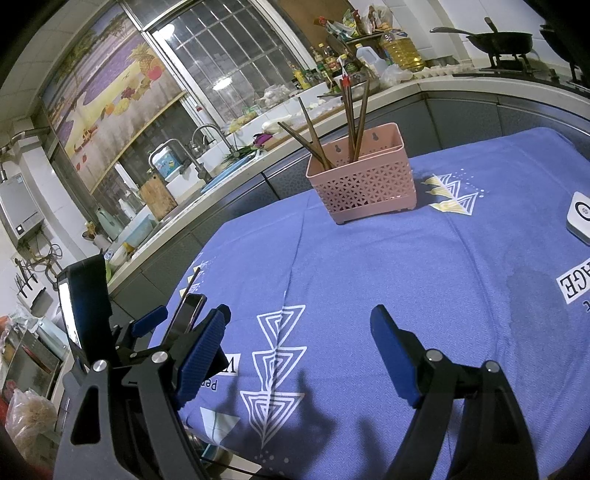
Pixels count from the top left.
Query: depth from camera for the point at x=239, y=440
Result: It's 0.206 meters away.
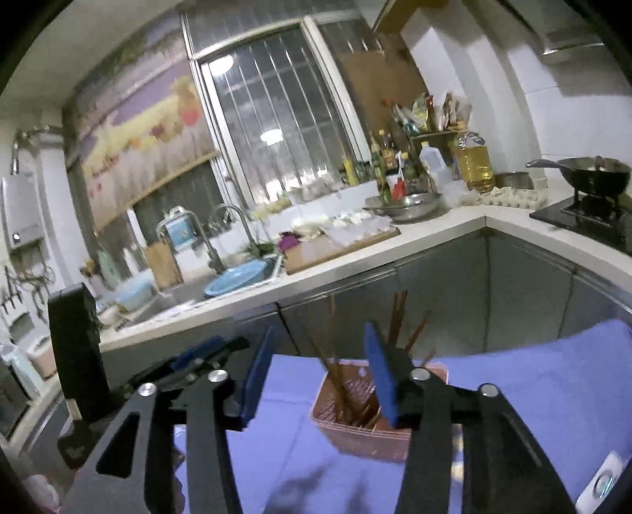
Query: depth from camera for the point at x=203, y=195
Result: It's 1.182 meters away.
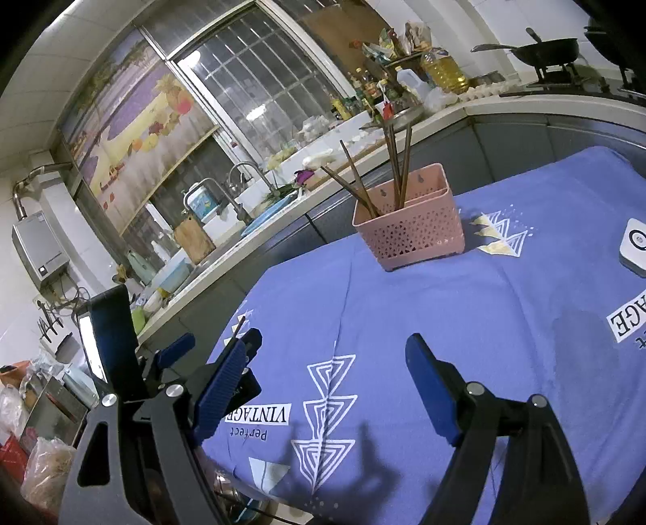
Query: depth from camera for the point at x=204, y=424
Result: It's 0.068 meters away.
